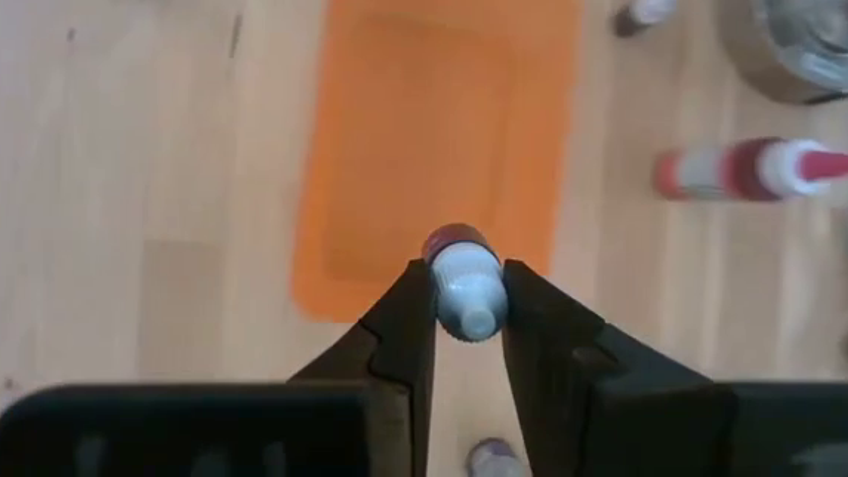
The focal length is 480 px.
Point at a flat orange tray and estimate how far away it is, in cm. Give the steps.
Position in the image: (443, 107)
Opposite edges: (314, 125), (565, 157)
Apparent size = √((565 − 314)² + (157 − 125)²) = 253 px
Physical size ≈ 16.1 cm
Depth = focal length × physical size / apparent size = 480 × 16.1 / 253 = 30.5 cm
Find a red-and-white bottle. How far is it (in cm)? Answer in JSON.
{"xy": [755, 168], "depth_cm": 24.3}
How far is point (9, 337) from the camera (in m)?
0.269
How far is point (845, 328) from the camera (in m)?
0.347
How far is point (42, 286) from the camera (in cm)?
27.1
